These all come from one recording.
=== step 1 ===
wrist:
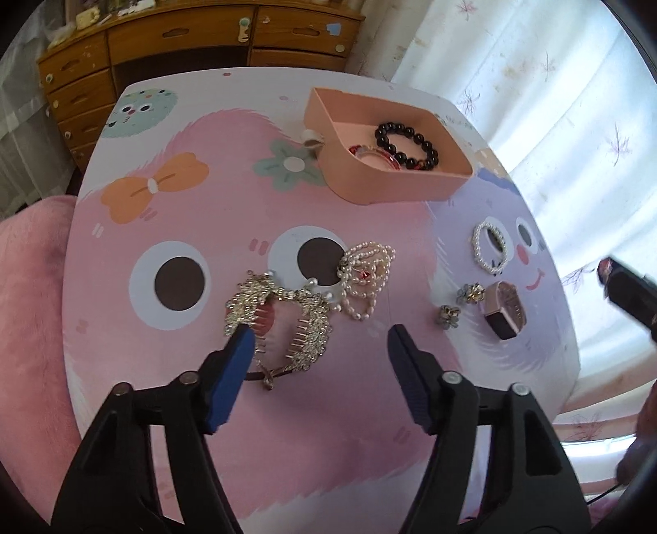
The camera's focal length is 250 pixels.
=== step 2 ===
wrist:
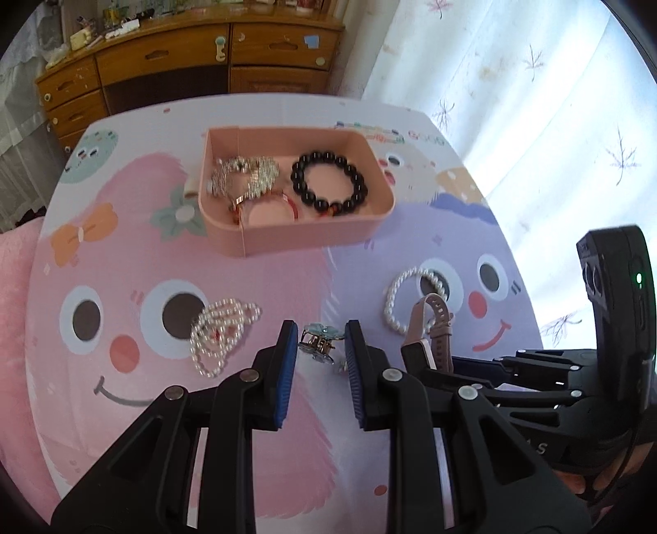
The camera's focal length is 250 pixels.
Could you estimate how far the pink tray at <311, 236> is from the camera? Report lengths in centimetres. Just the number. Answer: 22.0
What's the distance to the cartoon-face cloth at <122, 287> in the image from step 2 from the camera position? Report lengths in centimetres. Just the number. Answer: 18.1
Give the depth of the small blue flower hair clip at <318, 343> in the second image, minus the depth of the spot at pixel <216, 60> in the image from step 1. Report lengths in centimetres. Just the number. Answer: -46.2
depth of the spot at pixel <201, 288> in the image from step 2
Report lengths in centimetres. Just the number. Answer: 20.1
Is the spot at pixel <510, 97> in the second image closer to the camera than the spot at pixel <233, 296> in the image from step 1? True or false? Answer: false
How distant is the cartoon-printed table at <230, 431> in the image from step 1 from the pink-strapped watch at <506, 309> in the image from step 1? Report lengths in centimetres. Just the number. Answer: 27.7
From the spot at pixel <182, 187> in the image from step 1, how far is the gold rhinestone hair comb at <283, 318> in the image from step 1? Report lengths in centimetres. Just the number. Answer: 14.8
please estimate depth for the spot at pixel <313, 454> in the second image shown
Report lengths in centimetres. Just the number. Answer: 15.9
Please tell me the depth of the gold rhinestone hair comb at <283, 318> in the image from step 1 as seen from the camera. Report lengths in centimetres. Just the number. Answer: 17.6
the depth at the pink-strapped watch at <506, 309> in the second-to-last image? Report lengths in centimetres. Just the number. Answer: 21.2
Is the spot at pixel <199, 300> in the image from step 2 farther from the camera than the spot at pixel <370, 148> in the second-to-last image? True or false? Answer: false
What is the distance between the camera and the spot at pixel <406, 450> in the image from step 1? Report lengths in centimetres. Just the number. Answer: 15.1
